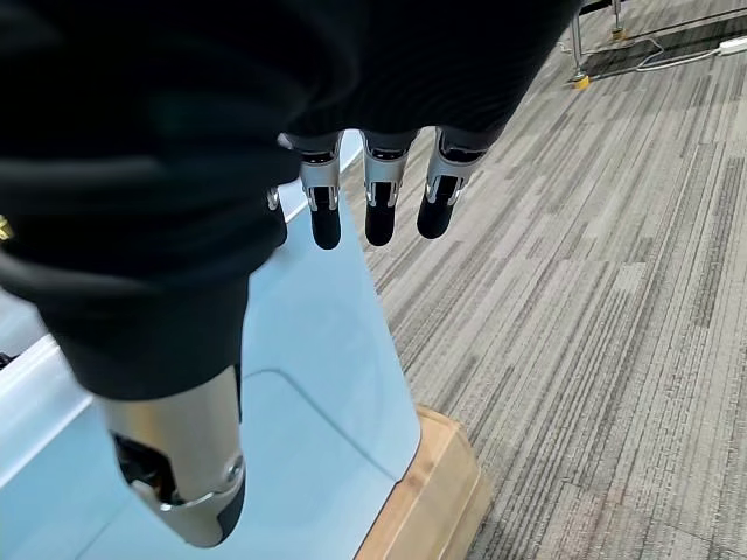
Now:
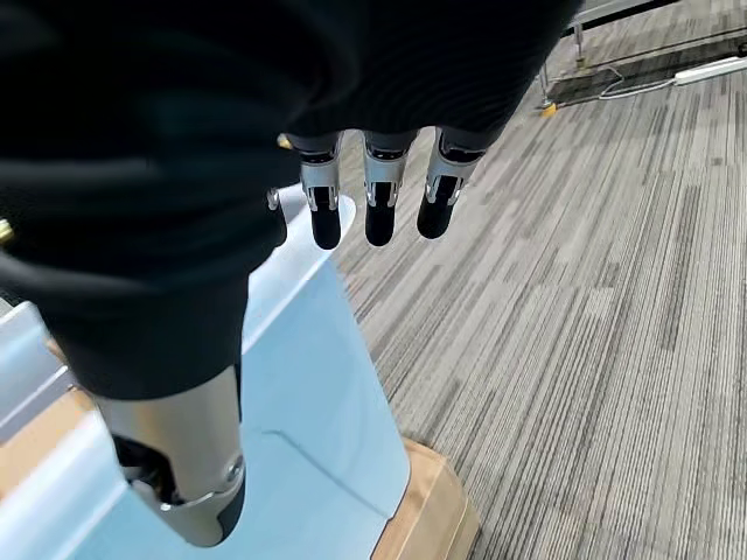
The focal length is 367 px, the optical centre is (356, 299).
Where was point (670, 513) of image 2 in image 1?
[698, 493]
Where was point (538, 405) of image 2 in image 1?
[559, 381]
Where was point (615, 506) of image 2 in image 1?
[638, 485]
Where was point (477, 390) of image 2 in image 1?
[495, 365]
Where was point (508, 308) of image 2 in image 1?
[530, 284]
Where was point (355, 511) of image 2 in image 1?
[361, 467]
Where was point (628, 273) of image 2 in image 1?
[662, 248]
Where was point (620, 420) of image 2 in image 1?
[647, 397]
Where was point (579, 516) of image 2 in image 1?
[598, 493]
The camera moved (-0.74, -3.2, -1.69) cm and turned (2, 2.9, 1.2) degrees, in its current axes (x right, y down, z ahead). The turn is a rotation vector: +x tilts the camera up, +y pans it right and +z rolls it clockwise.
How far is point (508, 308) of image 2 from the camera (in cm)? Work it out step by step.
In image 1: (530, 284)
Lens distortion: small
Corrected for the turn = (530, 284) rotated by (-2, -2.9, -1.2) degrees = (507, 294)
Disparity in y = 294 - 308 = -14 px
Pixels from centre = 294 - 299 = -5 px
Depth = (focal length * move down - pixels from centre * move ahead) / disparity = (367 * (-3.2) - (-5) * (-1.69)) / (-14) = (-1174.4 - 8.45) / (-14) = -1182.85 / (-14) = 84.5 cm
